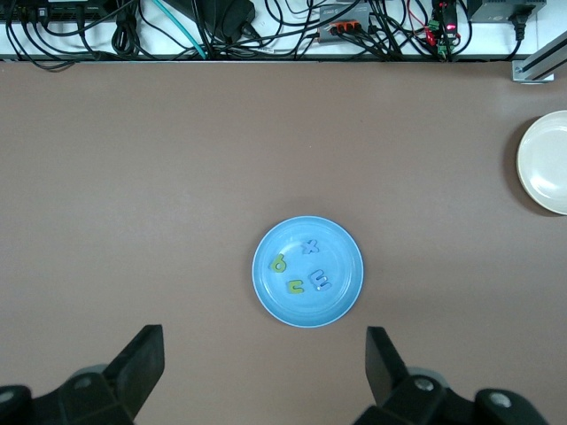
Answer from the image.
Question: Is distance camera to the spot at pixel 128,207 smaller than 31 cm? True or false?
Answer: False

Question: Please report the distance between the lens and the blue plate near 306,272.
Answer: About 63.5 cm

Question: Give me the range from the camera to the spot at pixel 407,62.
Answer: About 67.2 cm

